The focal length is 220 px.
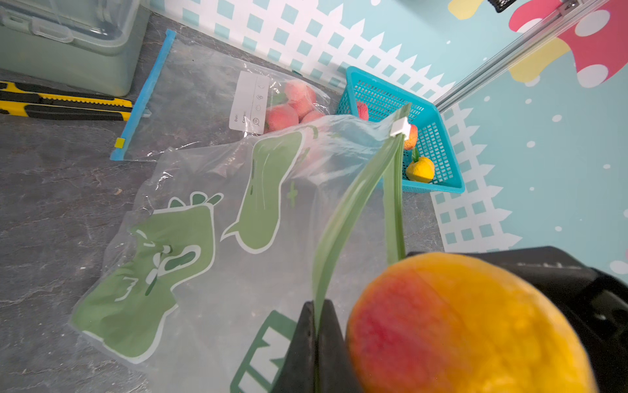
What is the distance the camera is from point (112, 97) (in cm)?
31.1

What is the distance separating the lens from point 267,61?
554 millimetres

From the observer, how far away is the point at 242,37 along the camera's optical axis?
0.499 m

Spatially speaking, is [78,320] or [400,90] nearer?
[78,320]

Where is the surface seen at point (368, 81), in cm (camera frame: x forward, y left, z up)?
(52.0, -12.3, 24.1)

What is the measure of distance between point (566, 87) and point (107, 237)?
0.903m

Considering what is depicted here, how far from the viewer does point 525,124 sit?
555 mm

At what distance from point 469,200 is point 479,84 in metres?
0.324

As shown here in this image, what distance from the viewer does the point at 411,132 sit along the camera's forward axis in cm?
62.5

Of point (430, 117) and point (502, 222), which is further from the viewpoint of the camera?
point (430, 117)

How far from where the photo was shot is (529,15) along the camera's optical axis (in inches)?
20.40

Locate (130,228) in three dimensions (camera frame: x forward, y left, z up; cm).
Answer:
(28.3, 24.1, -4.6)

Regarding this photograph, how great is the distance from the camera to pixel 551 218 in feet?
1.613

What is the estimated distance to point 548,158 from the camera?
0.510 meters

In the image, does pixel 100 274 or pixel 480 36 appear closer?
pixel 100 274

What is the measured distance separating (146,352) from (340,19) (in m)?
0.630

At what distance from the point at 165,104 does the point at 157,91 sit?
0.023 meters
